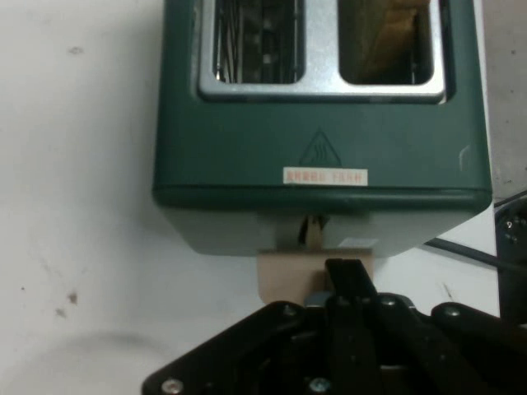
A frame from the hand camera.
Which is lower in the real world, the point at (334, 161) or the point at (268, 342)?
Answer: point at (334, 161)
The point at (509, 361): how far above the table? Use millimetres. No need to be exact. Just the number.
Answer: 204
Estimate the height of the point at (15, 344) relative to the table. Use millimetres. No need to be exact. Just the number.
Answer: 0
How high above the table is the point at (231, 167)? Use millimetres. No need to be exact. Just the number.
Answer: 162
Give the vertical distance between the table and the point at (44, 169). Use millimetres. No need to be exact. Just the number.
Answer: 0
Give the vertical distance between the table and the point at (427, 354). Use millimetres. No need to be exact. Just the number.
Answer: 220
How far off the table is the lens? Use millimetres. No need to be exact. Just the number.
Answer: 331
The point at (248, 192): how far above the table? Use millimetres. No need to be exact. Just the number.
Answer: 160
